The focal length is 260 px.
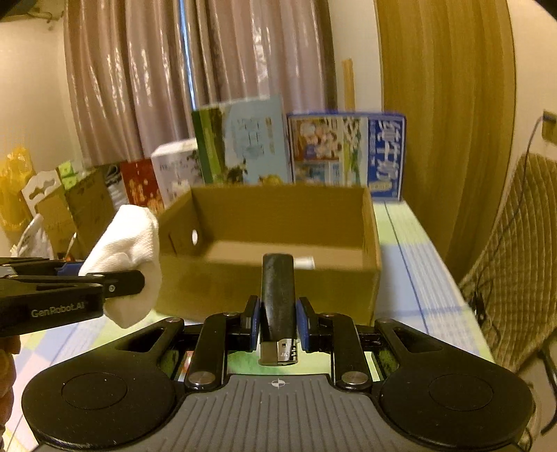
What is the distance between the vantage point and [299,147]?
592 mm

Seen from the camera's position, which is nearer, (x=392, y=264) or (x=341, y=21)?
(x=392, y=264)

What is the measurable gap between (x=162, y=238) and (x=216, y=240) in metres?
0.153

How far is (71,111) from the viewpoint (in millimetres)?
1312

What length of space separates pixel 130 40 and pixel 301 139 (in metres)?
1.491

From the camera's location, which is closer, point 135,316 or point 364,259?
point 135,316

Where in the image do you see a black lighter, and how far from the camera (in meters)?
[279, 289], 0.135 meters

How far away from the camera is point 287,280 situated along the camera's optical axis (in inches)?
5.47

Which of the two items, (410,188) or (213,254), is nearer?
(213,254)

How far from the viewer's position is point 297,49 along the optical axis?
1169 millimetres

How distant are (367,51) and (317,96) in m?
0.744

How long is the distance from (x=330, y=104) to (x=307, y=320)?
4.874 ft

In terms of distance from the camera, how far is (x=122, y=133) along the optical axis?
4.560 ft

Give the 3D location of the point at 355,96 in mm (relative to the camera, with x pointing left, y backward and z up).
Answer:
(-294, -841, 541)

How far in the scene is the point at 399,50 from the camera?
1.597 ft

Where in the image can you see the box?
(370, 243)

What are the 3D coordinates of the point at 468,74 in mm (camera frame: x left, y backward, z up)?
(-551, -481, 479)

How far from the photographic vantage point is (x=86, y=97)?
1.306 meters

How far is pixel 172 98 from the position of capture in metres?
1.302
